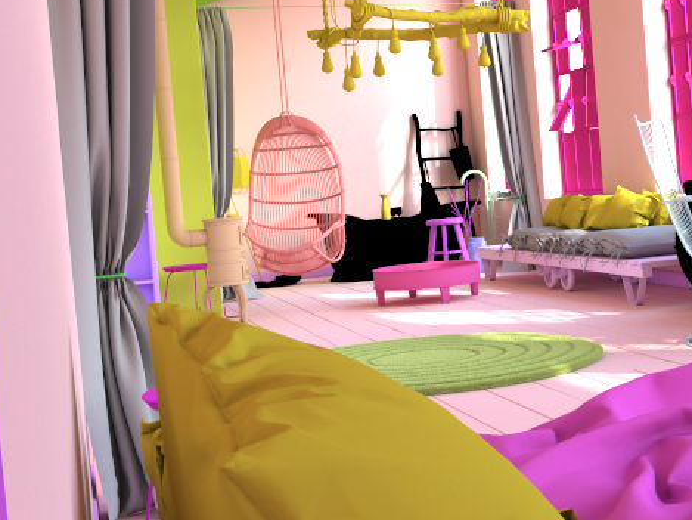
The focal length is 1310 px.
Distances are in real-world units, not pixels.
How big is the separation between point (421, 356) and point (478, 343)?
48 cm

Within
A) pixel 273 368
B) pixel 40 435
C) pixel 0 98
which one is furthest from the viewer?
pixel 273 368

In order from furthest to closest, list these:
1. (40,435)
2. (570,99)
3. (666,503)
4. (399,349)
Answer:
(570,99) → (399,349) → (666,503) → (40,435)

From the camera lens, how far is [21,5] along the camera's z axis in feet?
3.28

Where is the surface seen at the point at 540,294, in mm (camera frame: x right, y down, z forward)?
(1551, 277, 10342)

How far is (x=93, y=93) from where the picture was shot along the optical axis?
4.32m

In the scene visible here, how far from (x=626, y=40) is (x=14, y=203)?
10.4 meters

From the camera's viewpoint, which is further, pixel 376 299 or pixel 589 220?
pixel 376 299

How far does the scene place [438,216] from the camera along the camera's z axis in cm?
1355

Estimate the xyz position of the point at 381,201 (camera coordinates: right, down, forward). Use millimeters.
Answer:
(404, -660, 14808)

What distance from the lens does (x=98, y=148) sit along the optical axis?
4.34 meters

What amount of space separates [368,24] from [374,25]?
0.07m

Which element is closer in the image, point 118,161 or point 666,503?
point 666,503

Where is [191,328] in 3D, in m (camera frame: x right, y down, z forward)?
(-0.22, 0.10, 1.94)

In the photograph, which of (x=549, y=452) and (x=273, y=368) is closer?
(x=273, y=368)

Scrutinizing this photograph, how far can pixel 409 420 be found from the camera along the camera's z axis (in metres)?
1.45

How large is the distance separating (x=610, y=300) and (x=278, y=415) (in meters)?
8.35

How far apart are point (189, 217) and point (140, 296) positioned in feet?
22.3

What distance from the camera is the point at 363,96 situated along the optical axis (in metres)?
14.7

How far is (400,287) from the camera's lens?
10.3 m

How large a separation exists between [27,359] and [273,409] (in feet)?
2.57

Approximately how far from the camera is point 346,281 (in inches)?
532

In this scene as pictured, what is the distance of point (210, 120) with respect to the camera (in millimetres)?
12483
